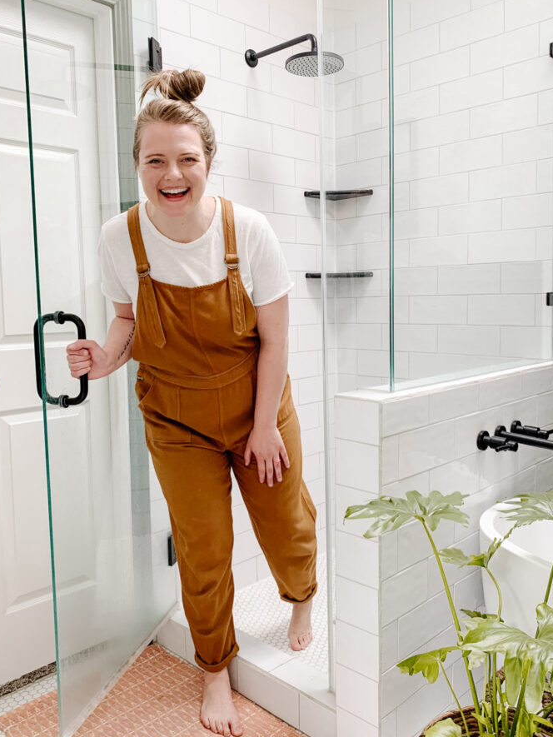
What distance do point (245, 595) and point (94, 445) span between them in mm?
1006

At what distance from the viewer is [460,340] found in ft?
5.60

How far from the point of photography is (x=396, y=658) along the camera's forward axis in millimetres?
1458

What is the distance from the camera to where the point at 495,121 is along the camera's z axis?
6.03 feet

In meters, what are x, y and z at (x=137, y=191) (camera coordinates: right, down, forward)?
(-0.40, -0.51, 1.78)

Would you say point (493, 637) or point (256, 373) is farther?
point (256, 373)

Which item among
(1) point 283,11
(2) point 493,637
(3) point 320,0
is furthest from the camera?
(1) point 283,11

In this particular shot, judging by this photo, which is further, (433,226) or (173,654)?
(173,654)

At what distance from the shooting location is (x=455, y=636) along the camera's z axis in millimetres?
1647

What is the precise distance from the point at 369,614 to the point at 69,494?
759mm

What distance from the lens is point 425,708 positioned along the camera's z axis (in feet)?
5.17

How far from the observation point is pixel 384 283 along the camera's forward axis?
1.42 m

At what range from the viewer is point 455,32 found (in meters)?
1.62

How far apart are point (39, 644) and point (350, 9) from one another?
2.01 m

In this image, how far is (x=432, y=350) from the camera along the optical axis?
1581 millimetres

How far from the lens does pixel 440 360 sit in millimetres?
1613

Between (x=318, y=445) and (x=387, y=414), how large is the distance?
1262mm

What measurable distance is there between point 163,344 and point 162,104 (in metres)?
0.55

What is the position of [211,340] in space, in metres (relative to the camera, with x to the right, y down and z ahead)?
(-0.16, -0.07, 1.53)

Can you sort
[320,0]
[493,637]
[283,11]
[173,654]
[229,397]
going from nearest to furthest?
[493,637] → [320,0] → [229,397] → [173,654] → [283,11]

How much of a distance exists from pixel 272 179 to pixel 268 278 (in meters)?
0.98

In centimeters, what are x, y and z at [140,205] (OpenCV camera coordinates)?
(-34, -41, 155)

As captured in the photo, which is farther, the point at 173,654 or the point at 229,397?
the point at 173,654
